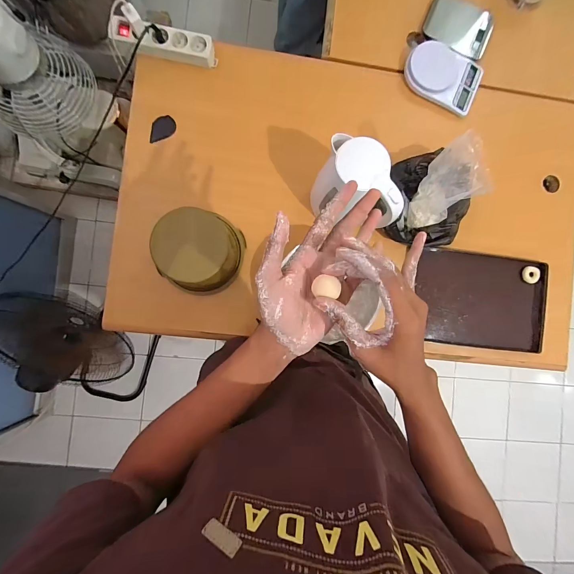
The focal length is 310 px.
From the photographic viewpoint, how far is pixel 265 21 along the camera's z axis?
1.552m

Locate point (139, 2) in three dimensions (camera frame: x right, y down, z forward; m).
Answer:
(-0.600, -1.162, 1.306)

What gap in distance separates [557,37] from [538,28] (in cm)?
6.0

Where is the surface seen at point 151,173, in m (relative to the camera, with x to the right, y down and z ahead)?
(-0.315, -0.267, 0.742)

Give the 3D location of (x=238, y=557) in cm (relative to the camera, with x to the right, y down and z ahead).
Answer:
(-2.9, 16.2, 18.3)

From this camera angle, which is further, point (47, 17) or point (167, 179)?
point (47, 17)

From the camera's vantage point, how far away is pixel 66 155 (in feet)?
4.046

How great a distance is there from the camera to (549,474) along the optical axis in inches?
58.67

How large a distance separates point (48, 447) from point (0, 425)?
23.2cm

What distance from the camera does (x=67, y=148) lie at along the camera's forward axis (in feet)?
4.003

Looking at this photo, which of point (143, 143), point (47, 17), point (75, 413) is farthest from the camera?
point (75, 413)

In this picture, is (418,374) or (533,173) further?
(533,173)

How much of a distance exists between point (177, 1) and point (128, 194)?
1350 mm

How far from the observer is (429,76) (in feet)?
2.531

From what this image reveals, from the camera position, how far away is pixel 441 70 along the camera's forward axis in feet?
2.522

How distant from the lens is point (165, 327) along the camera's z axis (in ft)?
2.402

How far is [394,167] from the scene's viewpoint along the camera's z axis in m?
0.730

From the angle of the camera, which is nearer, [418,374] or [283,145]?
[418,374]

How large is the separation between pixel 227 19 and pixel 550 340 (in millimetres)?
1911

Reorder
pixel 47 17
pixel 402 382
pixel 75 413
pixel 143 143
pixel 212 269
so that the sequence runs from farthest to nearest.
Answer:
1. pixel 75 413
2. pixel 47 17
3. pixel 143 143
4. pixel 212 269
5. pixel 402 382

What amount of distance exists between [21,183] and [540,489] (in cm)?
291.2

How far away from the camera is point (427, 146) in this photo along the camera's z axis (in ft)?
2.511

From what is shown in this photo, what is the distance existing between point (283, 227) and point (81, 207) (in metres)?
1.437
